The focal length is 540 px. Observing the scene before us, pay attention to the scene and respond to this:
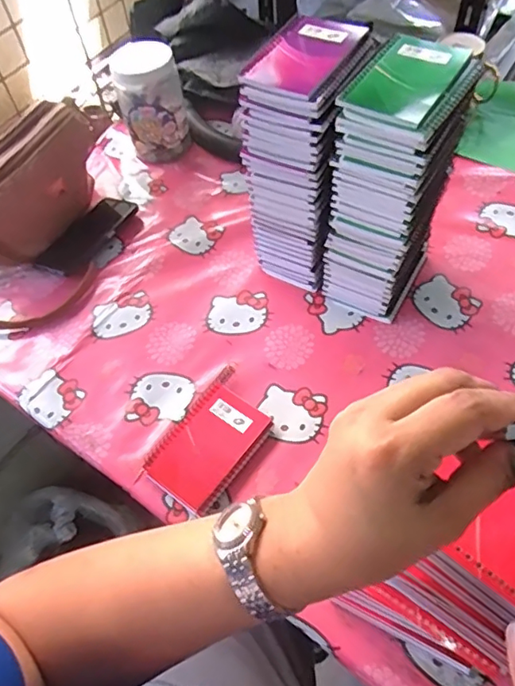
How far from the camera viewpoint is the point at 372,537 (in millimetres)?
229

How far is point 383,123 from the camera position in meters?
0.493

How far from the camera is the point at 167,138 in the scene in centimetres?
88.7

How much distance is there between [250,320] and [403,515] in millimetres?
515

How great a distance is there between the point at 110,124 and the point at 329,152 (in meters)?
0.571

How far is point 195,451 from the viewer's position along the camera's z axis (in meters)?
0.603

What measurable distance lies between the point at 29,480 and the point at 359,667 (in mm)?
861

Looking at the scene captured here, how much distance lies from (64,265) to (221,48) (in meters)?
0.456

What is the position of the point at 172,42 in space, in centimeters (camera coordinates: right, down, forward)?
(-14.1, -50.0, 90.0)

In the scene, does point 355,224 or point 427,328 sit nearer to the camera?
point 355,224

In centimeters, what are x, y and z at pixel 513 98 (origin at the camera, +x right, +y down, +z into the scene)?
(42.8, -40.8, 90.3)

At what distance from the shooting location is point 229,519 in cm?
28.0

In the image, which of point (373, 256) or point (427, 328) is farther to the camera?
point (427, 328)

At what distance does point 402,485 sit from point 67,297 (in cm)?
64.7

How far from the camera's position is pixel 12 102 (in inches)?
34.50

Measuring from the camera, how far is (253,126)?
57.5cm

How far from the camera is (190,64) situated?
35.37 inches

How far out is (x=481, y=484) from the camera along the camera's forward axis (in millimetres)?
224

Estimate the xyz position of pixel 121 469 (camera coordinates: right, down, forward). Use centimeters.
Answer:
(-15.6, 14.5, 61.9)

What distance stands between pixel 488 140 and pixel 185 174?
50.4 centimetres

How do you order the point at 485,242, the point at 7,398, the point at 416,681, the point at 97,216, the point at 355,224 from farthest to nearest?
the point at 97,216 → the point at 485,242 → the point at 7,398 → the point at 355,224 → the point at 416,681

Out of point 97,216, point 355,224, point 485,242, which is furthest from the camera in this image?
point 97,216

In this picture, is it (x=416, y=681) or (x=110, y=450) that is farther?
(x=110, y=450)
